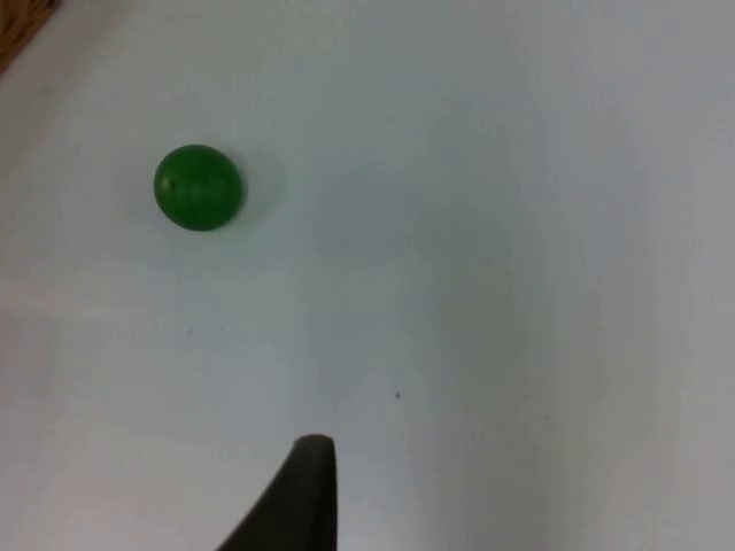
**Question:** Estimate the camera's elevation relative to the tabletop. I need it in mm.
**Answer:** 359 mm

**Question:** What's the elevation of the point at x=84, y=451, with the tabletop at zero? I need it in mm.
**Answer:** 0 mm

